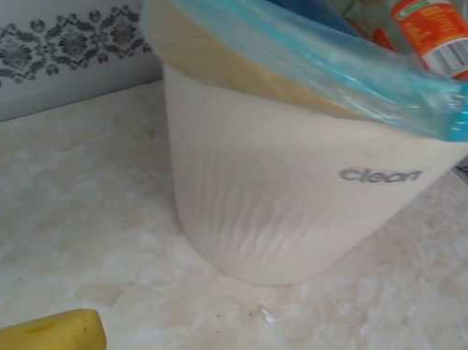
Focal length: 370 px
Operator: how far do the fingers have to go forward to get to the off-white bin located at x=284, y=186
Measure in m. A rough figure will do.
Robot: The remaining forward travel before the fingers are even with the off-white bin located at x=284, y=186 is 0.13 metres.
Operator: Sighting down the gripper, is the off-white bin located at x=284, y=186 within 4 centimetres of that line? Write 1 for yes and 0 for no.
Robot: 1
